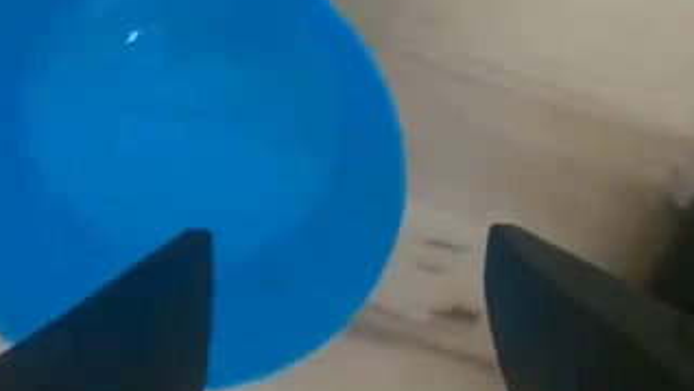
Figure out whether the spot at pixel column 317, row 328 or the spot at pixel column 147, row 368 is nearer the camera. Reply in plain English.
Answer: The spot at pixel column 147, row 368 is nearer the lens.
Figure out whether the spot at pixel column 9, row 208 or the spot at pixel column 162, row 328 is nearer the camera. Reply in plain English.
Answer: The spot at pixel column 162, row 328 is nearer the lens.
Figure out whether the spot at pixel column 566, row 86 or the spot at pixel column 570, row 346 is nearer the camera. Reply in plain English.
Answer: The spot at pixel column 570, row 346 is nearer the lens.
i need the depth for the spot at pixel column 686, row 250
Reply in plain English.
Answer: Looks like 7.9 in.
